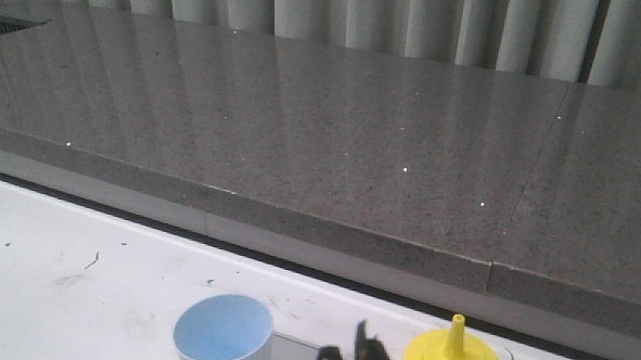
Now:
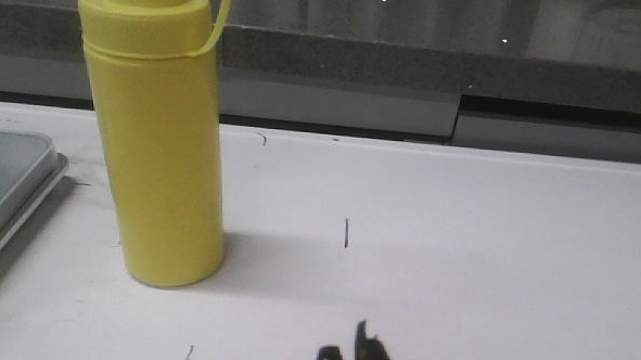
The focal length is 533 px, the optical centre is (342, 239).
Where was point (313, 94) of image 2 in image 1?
[568, 327]
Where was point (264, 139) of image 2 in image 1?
[511, 357]
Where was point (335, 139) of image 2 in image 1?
out of view
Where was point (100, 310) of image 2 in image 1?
out of view
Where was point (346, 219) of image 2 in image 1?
out of view
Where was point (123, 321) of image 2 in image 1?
out of view
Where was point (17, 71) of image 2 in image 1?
[321, 258]
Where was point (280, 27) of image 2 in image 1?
[547, 272]
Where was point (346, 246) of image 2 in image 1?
out of view
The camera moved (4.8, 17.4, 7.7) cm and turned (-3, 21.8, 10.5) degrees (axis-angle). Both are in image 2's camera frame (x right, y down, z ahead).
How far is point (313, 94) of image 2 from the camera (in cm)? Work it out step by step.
Same point in image 1: (568, 327)
Lens distortion: small
Corrected for the turn = (568, 327) rotated by (3, -21.8, -10.5) degrees = (362, 271)
Shift in y = 271 - 94 = 177 px
Pixels from centre = 271 - 239 = 32 px
Depth = (focal length * move down - pixels from centre * move ahead) / shift = (533 * 17.4 - 32 * 7.7) / 177 = (9274.2 - 246.4) / 177 = 9027.8 / 177 = 51.0 cm
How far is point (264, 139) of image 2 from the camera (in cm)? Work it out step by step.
Same point in image 1: (511, 357)
Lens distortion: small
Corrected for the turn = (511, 357) rotated by (3, -21.8, -10.5) degrees = (318, 310)
Shift in y = 310 - 139 = 171 px
Pixels from centre = 310 - 239 = 71 px
Depth = (focal length * move down - pixels from centre * move ahead) / shift = (533 * 17.4 - 71 * 7.7) / 171 = (9274.2 - 546.7) / 171 = 8727.5 / 171 = 51.0 cm
